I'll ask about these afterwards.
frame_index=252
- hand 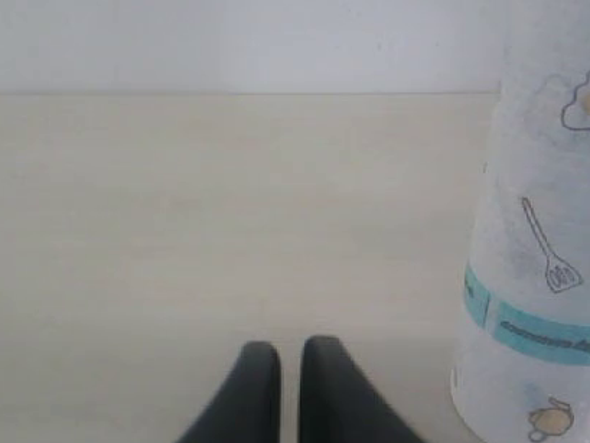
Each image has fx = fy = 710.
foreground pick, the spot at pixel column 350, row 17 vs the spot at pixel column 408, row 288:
The spot at pixel column 408, row 288.
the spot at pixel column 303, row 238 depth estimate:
46.6 centimeters.
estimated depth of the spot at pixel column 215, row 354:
37.4 centimeters.
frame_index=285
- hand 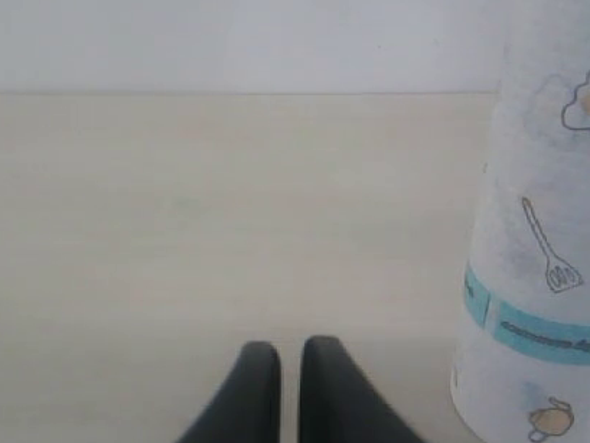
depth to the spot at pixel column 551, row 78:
24.2 centimeters.
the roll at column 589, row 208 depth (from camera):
25.3 centimeters.
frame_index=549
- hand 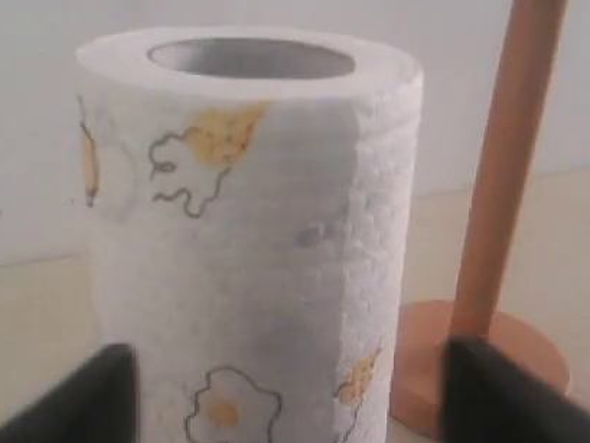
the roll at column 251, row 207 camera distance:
14.2 centimeters.
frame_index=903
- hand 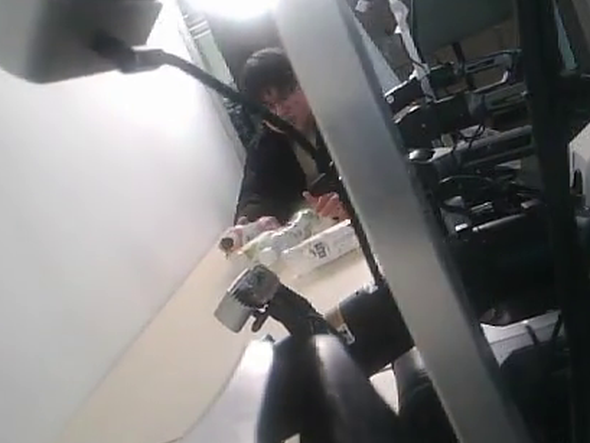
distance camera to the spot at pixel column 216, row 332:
137.8 centimeters.
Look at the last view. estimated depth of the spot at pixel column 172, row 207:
200.1 centimeters.
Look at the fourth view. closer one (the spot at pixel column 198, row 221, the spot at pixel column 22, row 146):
The spot at pixel column 22, row 146.
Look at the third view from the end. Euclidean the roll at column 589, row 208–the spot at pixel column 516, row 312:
5.5 centimeters.
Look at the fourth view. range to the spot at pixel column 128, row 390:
129.0 centimeters.
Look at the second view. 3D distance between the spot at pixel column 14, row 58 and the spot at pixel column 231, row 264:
35.7 centimeters.
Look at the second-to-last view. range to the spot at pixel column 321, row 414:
16.6 centimeters.
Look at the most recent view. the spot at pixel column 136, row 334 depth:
157.3 centimeters.
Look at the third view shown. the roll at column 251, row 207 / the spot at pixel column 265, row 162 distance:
1.0 centimeters.
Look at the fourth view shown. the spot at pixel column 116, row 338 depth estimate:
149.7 centimeters.
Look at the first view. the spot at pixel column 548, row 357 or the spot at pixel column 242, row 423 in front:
The spot at pixel column 242, row 423.
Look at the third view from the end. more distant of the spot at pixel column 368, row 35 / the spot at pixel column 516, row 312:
The spot at pixel column 368, row 35.
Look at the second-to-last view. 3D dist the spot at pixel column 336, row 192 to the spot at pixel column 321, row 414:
5.5 centimeters.
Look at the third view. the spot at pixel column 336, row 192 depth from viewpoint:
14.5 centimeters.
